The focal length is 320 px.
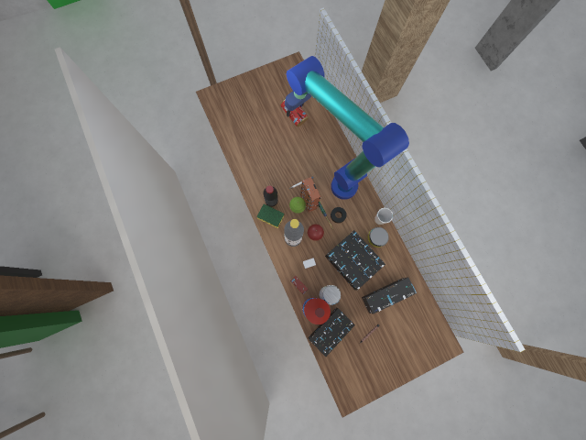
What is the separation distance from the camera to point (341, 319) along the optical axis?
1.26 m

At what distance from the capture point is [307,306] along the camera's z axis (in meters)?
1.10

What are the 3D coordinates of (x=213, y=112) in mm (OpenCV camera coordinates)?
(-382, -519, 1525)

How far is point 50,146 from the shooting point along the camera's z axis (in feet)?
7.29

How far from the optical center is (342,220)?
1.39 meters

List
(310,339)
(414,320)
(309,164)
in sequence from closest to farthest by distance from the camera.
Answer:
1. (310,339)
2. (414,320)
3. (309,164)

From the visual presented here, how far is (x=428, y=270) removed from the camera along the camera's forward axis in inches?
59.64

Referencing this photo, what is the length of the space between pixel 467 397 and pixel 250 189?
5.876 ft

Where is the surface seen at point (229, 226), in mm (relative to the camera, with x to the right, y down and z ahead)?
(-425, 46, 2112)

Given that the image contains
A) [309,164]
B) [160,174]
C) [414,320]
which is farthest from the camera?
[160,174]

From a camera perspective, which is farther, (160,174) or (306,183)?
(160,174)

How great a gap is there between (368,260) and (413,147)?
1.30 m

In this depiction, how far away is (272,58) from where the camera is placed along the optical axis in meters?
2.42

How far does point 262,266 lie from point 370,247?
918 mm

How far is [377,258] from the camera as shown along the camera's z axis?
4.318ft

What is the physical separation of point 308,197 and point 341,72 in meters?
0.66

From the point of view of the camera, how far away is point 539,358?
1631 mm

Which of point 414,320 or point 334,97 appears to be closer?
point 334,97

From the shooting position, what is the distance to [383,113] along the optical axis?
1317mm

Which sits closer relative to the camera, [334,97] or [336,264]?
[334,97]

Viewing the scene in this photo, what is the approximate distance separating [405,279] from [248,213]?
3.844ft

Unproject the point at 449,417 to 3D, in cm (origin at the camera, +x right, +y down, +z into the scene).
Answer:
(92.5, 117.0, 187.4)

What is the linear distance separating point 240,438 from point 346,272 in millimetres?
713
